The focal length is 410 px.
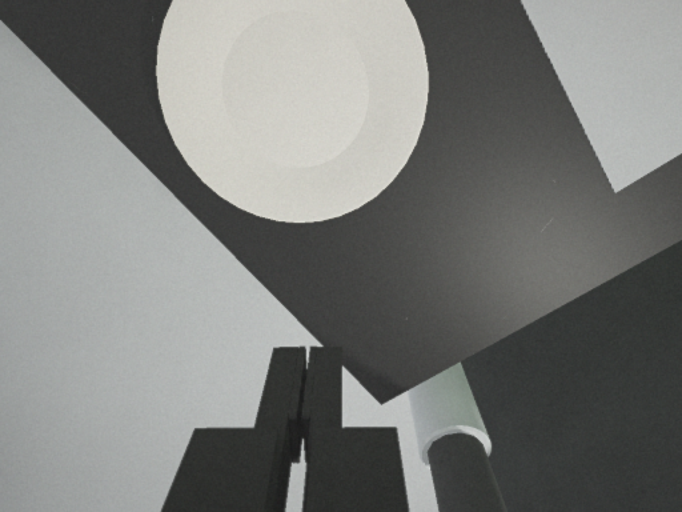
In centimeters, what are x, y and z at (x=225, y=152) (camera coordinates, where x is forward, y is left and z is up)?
(36.5, 10.2, 9.1)

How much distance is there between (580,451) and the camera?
55.7cm

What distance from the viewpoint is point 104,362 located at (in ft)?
4.921

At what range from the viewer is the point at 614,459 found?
0.524 meters

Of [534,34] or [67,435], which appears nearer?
[534,34]

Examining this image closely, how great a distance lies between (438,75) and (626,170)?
196 millimetres

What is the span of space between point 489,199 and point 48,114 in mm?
1230

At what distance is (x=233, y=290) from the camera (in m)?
1.363

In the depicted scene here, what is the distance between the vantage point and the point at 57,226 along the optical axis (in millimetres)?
1265

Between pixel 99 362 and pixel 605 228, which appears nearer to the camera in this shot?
pixel 605 228

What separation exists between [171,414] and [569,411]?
1.471 meters

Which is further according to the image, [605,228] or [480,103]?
[605,228]

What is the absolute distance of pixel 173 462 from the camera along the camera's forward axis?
5.695ft

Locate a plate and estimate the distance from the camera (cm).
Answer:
[293, 99], 35.1 cm

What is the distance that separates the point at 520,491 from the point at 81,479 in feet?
6.370

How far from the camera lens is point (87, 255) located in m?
1.309

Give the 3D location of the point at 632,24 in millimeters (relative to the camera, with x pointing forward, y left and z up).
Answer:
(327, -230, 183)

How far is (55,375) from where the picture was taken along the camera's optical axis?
152.9 cm
